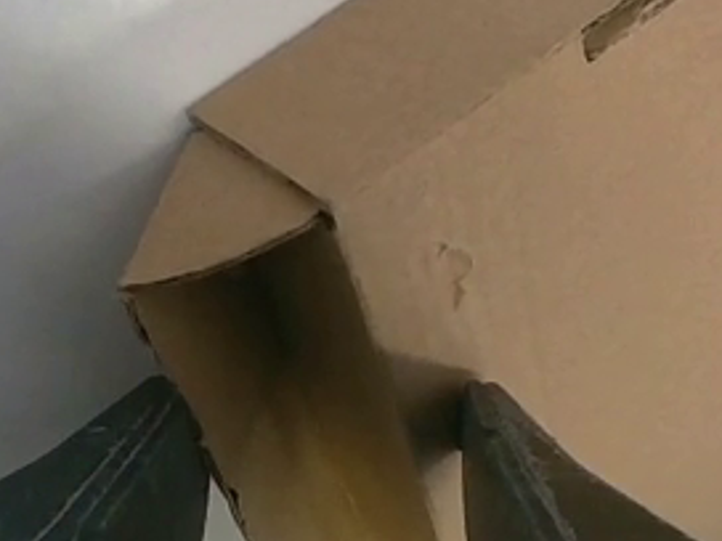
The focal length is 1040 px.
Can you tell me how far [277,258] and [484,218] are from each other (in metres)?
0.027

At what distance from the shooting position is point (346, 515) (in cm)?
17.7

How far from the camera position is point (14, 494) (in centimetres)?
9.6

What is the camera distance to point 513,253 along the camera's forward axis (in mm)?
139

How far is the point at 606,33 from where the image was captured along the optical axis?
5.21 inches

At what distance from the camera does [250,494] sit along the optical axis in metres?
0.157

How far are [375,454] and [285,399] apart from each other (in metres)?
0.016

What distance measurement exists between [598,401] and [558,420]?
10 mm

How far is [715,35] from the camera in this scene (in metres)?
0.148

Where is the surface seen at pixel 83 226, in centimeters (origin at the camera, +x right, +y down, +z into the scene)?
(-3.5, -0.5, 13.0)

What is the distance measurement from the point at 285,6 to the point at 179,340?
45 mm

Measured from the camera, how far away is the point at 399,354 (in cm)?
13.3

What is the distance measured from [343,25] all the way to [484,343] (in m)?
0.047

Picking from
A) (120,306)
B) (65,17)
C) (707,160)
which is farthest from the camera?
(707,160)

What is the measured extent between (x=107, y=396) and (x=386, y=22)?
0.064 m

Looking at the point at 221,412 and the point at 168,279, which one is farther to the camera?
the point at 221,412

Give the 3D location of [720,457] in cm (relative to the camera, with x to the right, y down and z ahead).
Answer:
(7.6, 4.0, 21.9)

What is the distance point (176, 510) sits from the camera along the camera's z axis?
12.2 centimetres

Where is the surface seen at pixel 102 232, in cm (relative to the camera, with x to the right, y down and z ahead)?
(-3.3, -0.5, 13.3)

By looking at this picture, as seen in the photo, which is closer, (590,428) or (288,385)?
(288,385)

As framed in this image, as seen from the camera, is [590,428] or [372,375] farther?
[590,428]

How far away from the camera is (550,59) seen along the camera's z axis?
0.127m

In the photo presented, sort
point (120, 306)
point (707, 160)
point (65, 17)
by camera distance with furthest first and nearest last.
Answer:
point (707, 160)
point (120, 306)
point (65, 17)
